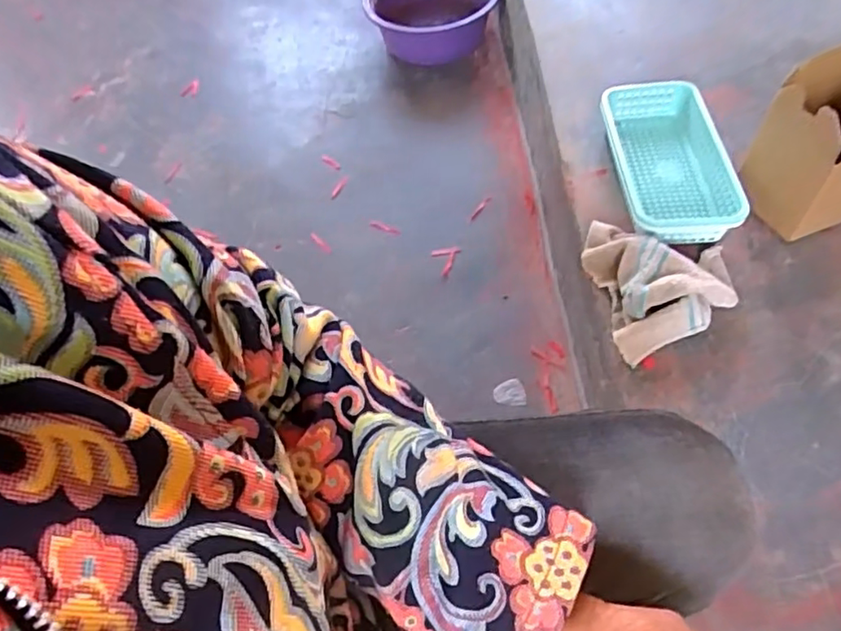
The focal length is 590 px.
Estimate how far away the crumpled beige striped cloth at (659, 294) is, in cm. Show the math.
Opposite edges: (594, 220), (651, 355)
Physical size ≈ 17.1 cm
Size in pixels = √((651 − 594)² + (355 − 220)²) = 147 px
Depth = focal length × physical size ÷ size in pixels = 590 × 17.1 ÷ 147 = 68.6 cm
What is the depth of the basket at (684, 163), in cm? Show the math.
Opposite edges: (647, 82), (701, 244)
Physical size ≈ 22.3 cm
Size in pixels = √((701 − 647)² + (244 − 82)²) = 171 px
Depth = focal length × physical size ÷ size in pixels = 590 × 22.3 ÷ 171 = 76.9 cm
